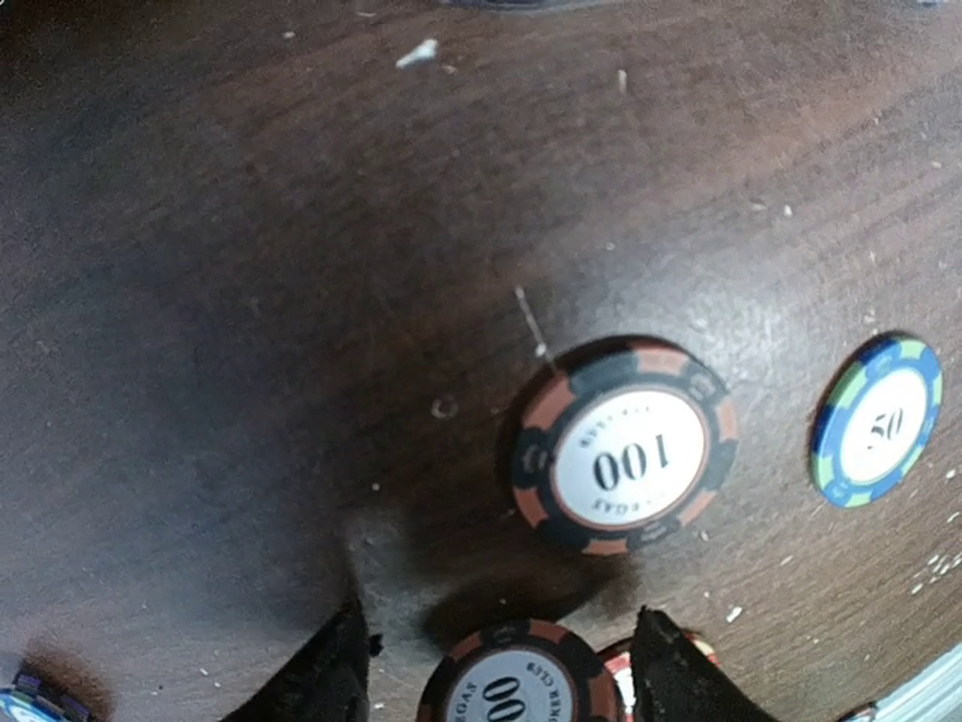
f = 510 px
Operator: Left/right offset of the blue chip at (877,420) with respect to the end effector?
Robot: Probably 3.1 inches to the right.
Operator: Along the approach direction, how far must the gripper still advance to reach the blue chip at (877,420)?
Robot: 0.4 inches.
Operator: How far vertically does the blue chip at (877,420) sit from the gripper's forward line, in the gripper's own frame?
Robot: Shift 1.7 inches up to line up.
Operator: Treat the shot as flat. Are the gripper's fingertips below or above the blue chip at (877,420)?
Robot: The gripper's fingertips appear below the blue chip at (877,420) in the shot.
